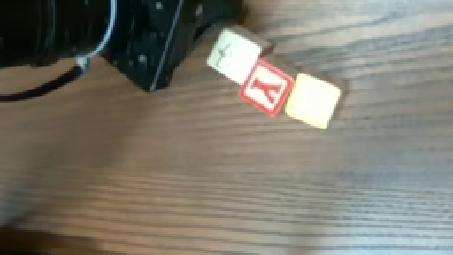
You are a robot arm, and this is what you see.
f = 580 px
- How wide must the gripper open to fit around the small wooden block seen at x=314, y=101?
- Roughly 3.0 cm.
